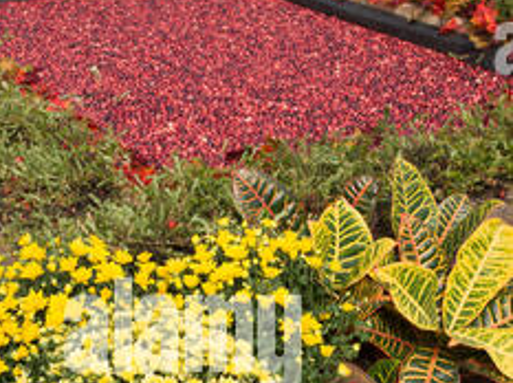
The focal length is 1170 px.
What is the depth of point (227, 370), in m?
1.994
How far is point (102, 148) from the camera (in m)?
3.043
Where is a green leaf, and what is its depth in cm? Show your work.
Location: (342, 243)
Edge pixels: (337, 199), (346, 287)
Span in pixels = sqrt((346 - 337)**2 + (287 - 199)**2) = 88 px
True span ~ 17.3 cm
Depth = focal length * true span / span in pixels = 1170 * 17.3 / 88 = 230.0 cm
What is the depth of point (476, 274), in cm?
210.5
